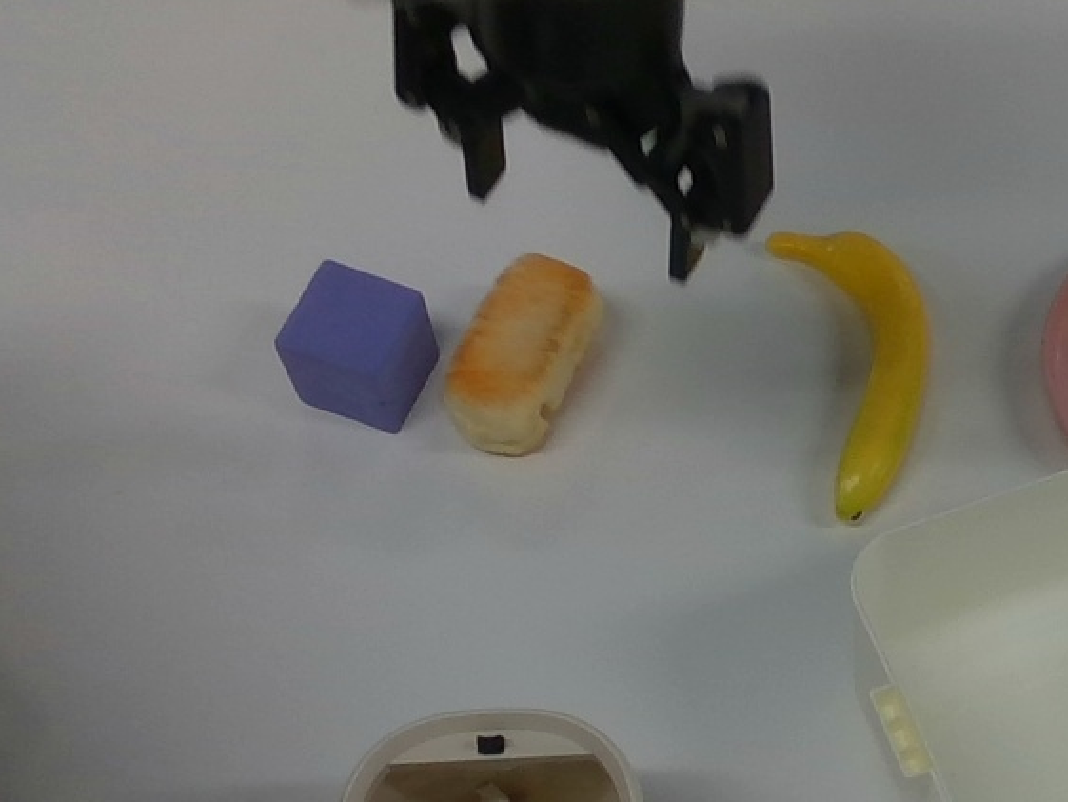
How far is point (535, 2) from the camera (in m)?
0.554
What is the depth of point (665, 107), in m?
0.611
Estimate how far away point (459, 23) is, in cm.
62.9
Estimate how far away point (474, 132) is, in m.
0.676
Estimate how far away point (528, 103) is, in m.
0.626
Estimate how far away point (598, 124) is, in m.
0.618
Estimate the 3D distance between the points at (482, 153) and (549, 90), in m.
0.070
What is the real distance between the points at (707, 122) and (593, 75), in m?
0.045
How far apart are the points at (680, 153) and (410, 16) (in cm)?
11.0
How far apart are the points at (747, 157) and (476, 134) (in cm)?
12.2
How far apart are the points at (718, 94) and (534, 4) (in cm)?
8.0
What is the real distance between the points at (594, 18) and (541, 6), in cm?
1.8
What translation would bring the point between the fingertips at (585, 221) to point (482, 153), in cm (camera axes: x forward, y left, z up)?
-1.7, 4.0, 2.4
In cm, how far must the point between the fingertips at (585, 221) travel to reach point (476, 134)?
5.7
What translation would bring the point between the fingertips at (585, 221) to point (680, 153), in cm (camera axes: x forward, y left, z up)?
-6.0, -4.3, 1.3
